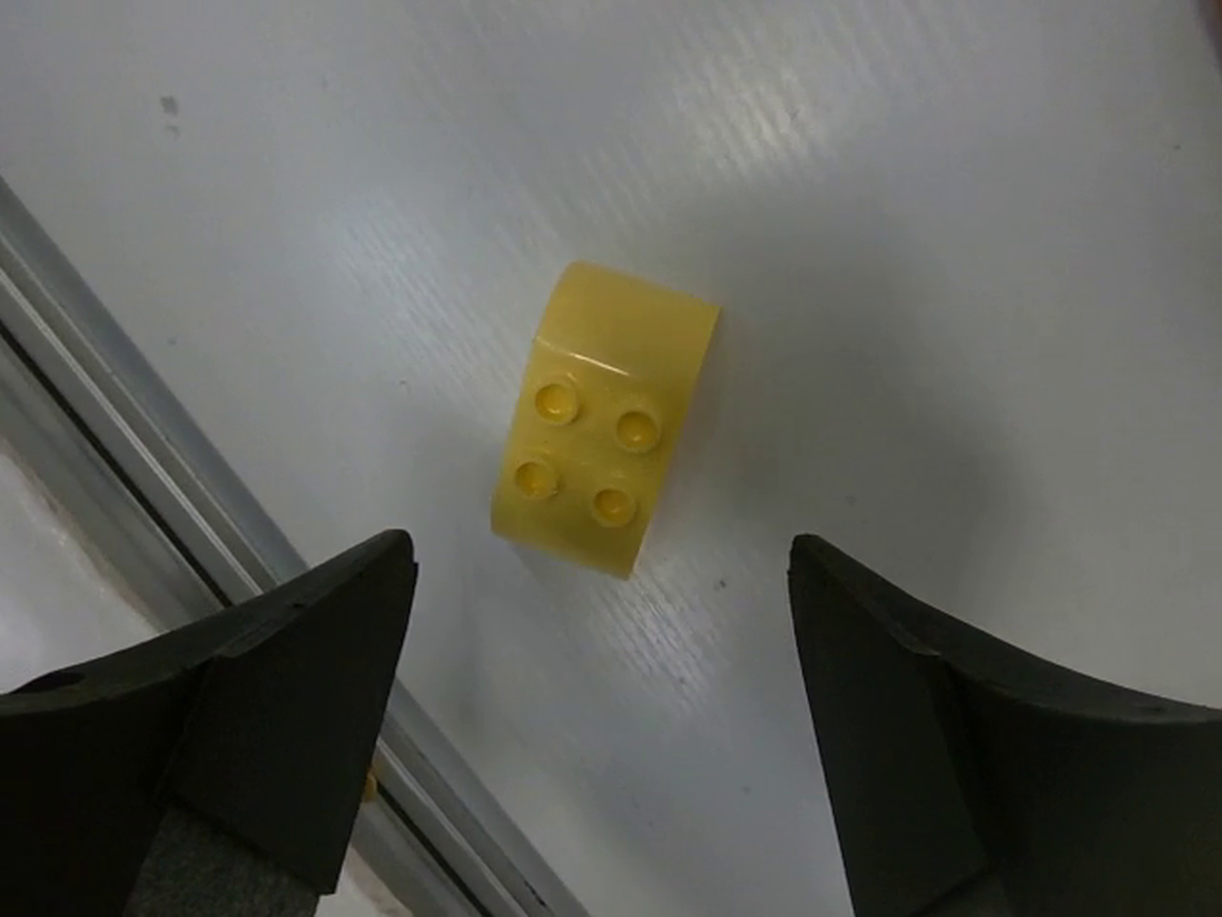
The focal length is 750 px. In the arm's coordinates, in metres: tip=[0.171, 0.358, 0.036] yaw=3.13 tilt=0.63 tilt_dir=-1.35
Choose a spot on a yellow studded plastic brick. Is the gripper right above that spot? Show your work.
Yellow studded plastic brick: pixel (602, 449)
Going straight down, the gripper lands at: (598, 549)
Offset right in the picture ≈ 0.001 m
Offset up in the picture ≈ 0.021 m
Picture right, in the arm's axes = (cos(yaw), sin(yaw)) = (cos(3.13), sin(3.13)) = (-1.000, 0.012)
Picture up, in the arm's axes = (-sin(yaw), cos(yaw)) = (-0.012, -1.000)
Move = offset right × picture right + offset up × picture up = 0.001 × (-1.000, 0.012) + 0.021 × (-0.012, -1.000) = (-0.001, -0.021) m
Target = tip + move = (0.171, 0.358) + (-0.001, -0.021) = (0.170, 0.337) m
Distance to move = √((-0.001)² + (-0.021)²) = 0.021 m
Lined up (within 0.02 m)? 0.021 ≥ 0.02, so no
